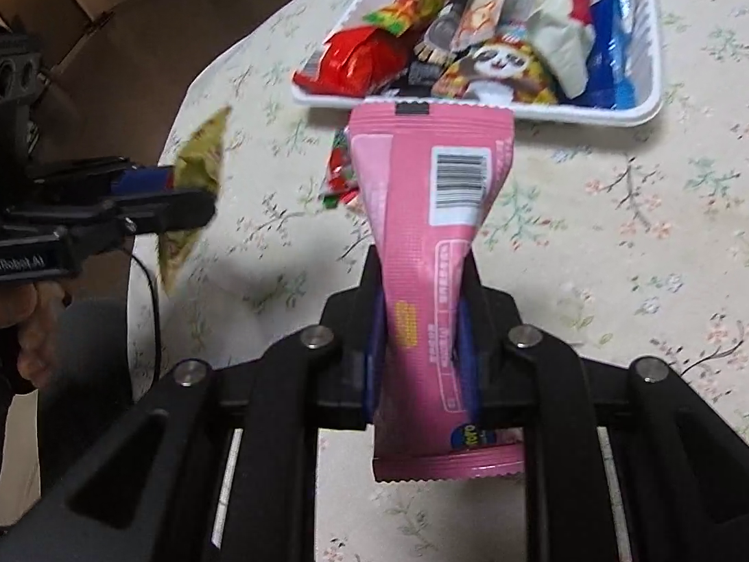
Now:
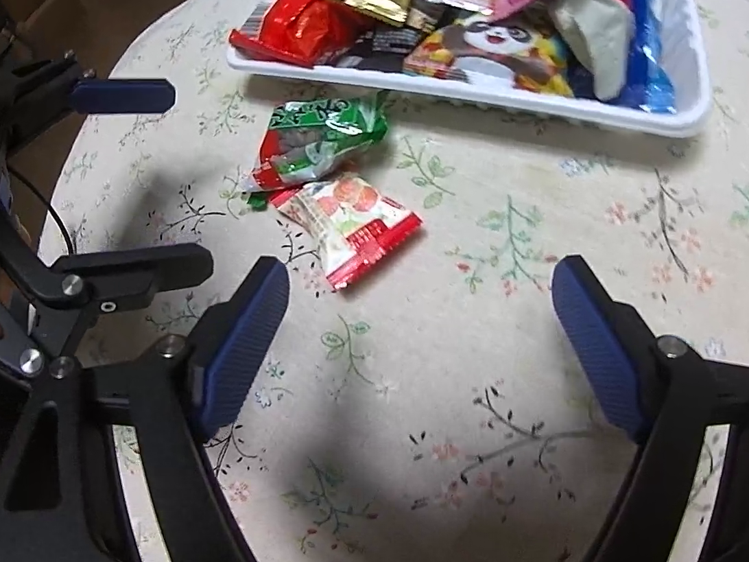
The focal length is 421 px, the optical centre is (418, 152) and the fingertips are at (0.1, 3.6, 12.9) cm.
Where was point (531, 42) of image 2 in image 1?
[524, 65]
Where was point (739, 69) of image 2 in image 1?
[700, 64]
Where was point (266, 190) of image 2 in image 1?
[336, 193]
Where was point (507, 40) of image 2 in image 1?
[506, 66]
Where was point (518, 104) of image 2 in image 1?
[515, 114]
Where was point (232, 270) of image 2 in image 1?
[314, 254]
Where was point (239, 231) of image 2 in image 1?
[317, 225]
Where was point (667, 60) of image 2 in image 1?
[632, 66]
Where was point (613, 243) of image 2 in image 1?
[591, 208]
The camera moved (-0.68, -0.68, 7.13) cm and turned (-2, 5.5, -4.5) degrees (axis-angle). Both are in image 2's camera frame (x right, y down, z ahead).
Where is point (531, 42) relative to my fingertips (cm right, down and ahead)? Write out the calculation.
In image 1: (524, 65)
Lens distortion: small
Without the rotation = (524, 65) rotated by (2, -5.5, 4.5) degrees = (490, 58)
Shift in x = 490 - 531 = -41 px
Pixels from centre = 490 - 418 = 72 px
Depth = (focal length * move right - pixels from centre * move ahead) / shift = (421 * (-0.68) - 72 * 7.13) / (-41) = (-286.28 - 513.36) / (-41) = -799.64 / (-41) = 19.5 cm
Right of the camera: about 5.5 cm
Down from the camera: about -5.4 cm
Offset = (right, down, depth) - fingertips = (5.5, -5.4, 19.5) - (0.1, 3.6, 12.9) = (5.4, -9.0, 6.6) cm
Between the fingers? no
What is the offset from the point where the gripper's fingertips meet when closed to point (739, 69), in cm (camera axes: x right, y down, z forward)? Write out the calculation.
In image 1: (700, 64)
Lens distortion: too large to triangulate
Estimated depth: about 18.8 cm
Right of the camera: about 18.6 cm
Down from the camera: about -4.8 cm
Offset = (right, down, depth) - fingertips = (18.6, -4.8, 18.8) - (0.1, 3.6, 12.9) = (18.5, -8.4, 5.9) cm
Between the fingers? no
